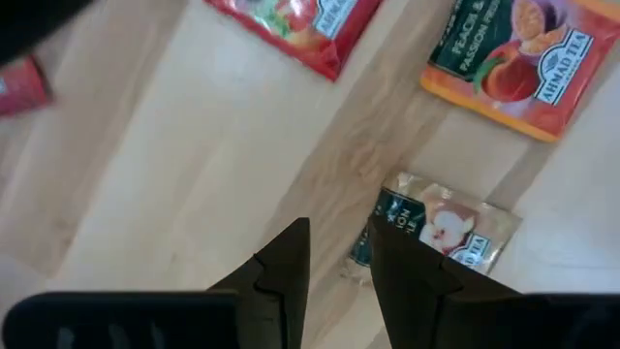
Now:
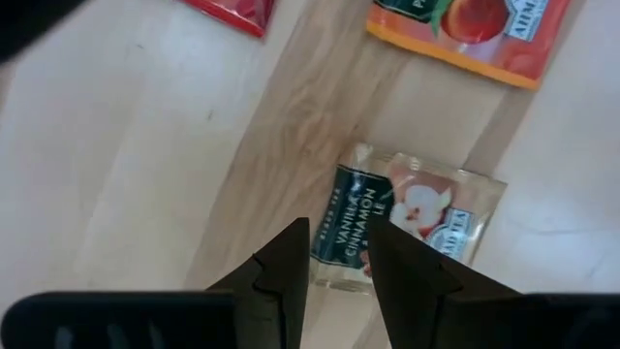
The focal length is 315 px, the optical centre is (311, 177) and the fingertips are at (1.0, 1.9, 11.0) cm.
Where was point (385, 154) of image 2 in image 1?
[422, 183]
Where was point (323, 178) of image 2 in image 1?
[368, 197]
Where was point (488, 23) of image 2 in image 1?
[521, 88]
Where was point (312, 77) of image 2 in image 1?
[370, 115]
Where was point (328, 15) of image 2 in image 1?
[390, 68]
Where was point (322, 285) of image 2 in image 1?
[356, 283]
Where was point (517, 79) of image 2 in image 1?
[541, 134]
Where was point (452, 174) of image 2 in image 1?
[476, 205]
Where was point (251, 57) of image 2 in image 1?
[324, 95]
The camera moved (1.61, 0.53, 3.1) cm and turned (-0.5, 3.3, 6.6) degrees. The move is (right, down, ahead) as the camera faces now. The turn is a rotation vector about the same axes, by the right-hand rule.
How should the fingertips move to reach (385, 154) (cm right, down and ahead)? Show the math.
In image 1: (422, 183)
Lens distortion: small
Without the rotation = (422, 183) rotated by (0.5, -3.3, -6.6) degrees = (402, 169)
Disparity in x = 402 - 385 = 17 px
Pixels from centre = 402 - 311 = 91 px
Depth = (focal length * move right - pixels from centre * move ahead) / disparity = (315 * 1.61 - 91 * 3.1) / 17 = (507.15 - 282.1) / 17 = 225.05 / 17 = 13.2 cm
Right of the camera = (x - centre x) * depth / focal length = (385 - 311) * 13.2 / 315 = 3.1 cm
Down from the camera = (y - centre y) * depth / focal length = (154 - 177) * 13.2 / 315 = -1.0 cm
From the fingertips = (right, down, depth) - fingertips = (3.1, -1.0, 13.2) - (1.0, 1.9, 11.0) = (2.1, -2.9, 2.2) cm
Would the fingertips close on that exact spot? no
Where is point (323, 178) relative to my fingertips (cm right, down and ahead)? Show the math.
In image 1: (368, 197)
Lens distortion: small
Without the rotation = (368, 197) rotated by (0.5, -3.3, -6.6) degrees = (351, 188)
Disparity in x = 351 - 323 = 28 px
Pixels from centre = 351 - 311 = 40 px
Depth = (focal length * move right - pixels from centre * move ahead) / disparity = (315 * 1.61 - 40 * 3.1) / 28 = (507.15 - 124) / 28 = 383.15 / 28 = 13.7 cm
Right of the camera = (x - centre x) * depth / focal length = (323 - 311) * 13.7 / 315 = 0.5 cm
Down from the camera = (y - centre y) * depth / focal length = (178 - 177) * 13.7 / 315 = 0.0 cm
From the fingertips = (right, down, depth) - fingertips = (0.5, 0.0, 13.7) - (1.0, 1.9, 11.0) = (-0.5, -1.9, 2.7) cm
Would the fingertips close on that exact spot? no
